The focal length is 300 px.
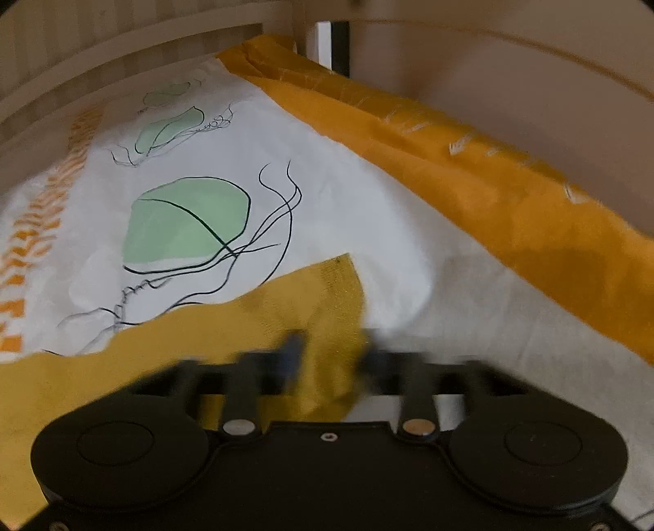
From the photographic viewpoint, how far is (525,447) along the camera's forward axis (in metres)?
0.043

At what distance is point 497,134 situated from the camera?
279 millimetres

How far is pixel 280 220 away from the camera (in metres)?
0.191

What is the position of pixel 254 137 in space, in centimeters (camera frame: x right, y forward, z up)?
(-7.8, 28.4, 13.3)

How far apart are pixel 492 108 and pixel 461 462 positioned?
35.0cm

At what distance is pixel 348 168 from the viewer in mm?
221

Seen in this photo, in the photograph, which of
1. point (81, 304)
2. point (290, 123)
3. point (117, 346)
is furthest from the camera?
point (290, 123)

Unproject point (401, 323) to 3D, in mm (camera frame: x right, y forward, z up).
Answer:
(33, 140, -26)

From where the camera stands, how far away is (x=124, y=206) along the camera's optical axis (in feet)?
0.778

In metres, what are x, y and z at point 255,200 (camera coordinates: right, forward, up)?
(-0.053, 0.208, 0.048)

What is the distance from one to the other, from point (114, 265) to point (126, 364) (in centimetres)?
9.4

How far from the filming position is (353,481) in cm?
4.3

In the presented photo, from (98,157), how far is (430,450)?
506 millimetres

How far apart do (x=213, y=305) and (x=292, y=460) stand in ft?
0.393

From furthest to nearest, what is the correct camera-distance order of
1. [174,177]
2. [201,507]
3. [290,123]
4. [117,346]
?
[290,123]
[174,177]
[117,346]
[201,507]

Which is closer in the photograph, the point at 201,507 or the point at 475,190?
the point at 201,507

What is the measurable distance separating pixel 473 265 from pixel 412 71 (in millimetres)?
351

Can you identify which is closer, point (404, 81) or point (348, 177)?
point (348, 177)

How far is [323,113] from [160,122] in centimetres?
28.4

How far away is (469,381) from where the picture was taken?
72 mm

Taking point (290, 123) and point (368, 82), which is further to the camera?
point (368, 82)

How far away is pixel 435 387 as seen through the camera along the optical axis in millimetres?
76

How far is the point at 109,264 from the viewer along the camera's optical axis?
7.32 inches
